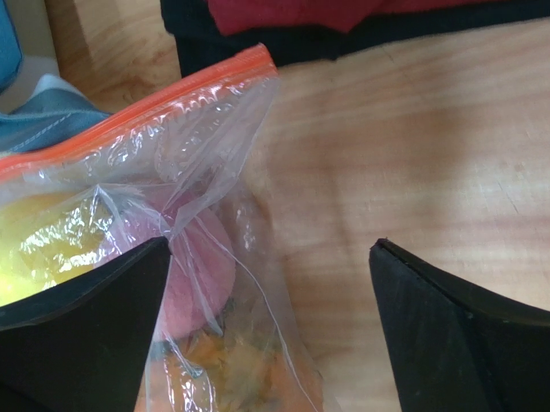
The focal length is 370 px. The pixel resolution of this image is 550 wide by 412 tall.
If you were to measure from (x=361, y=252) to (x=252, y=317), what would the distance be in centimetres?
7.3

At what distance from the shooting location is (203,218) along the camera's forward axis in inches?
7.78

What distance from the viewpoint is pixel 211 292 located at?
0.20m

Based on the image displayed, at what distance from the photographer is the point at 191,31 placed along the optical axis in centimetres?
17.4

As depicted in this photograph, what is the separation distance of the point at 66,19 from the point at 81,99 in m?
0.08

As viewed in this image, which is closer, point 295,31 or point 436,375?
point 436,375

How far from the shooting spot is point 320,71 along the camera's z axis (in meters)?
0.18

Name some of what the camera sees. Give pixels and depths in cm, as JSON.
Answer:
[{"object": "bag", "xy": [191, 137], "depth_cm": 17.2}]

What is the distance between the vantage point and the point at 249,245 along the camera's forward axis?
0.699 feet

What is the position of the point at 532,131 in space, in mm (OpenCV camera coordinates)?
(109, -31, 157)

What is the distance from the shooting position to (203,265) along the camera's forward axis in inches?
7.72

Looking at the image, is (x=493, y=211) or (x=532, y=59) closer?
(x=532, y=59)

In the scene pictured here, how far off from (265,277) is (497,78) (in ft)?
0.49

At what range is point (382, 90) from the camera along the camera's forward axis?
0.561ft

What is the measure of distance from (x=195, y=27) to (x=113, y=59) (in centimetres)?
7.0

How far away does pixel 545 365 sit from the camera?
55mm

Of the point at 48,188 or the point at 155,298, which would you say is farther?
the point at 48,188

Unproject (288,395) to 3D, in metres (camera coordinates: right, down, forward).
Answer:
(0.008, 0.114, 0.221)
